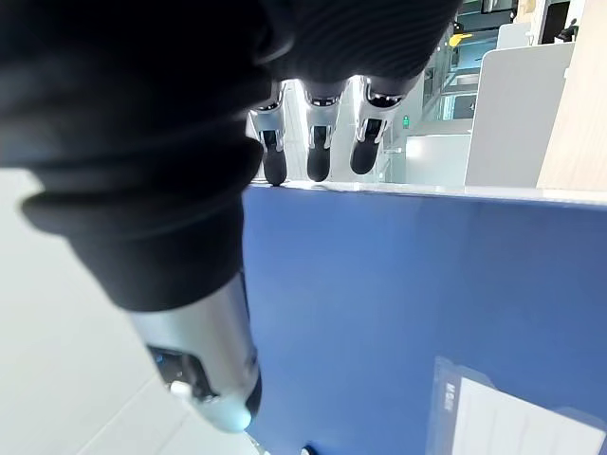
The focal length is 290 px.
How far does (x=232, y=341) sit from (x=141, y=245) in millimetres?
43

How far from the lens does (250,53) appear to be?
0.061 m

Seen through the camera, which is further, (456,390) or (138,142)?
(456,390)

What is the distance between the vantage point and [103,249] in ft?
0.202

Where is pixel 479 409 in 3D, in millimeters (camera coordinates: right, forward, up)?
(87, 136, -81)

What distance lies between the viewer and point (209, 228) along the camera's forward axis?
6.7 cm

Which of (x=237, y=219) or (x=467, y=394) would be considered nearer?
(x=237, y=219)

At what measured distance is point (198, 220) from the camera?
0.210 ft

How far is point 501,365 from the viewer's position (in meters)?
0.121

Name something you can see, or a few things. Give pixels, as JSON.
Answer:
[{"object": "cover", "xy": [398, 303]}]

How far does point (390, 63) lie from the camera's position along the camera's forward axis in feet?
0.290

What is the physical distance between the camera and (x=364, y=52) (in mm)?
83

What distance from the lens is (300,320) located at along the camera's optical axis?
0.196m

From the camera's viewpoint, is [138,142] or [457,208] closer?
[138,142]

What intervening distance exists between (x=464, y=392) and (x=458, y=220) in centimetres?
8.7

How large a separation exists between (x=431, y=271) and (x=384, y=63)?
8.4cm

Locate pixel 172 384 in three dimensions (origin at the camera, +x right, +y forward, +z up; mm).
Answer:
(-38, 90, -45)

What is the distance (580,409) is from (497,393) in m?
0.028
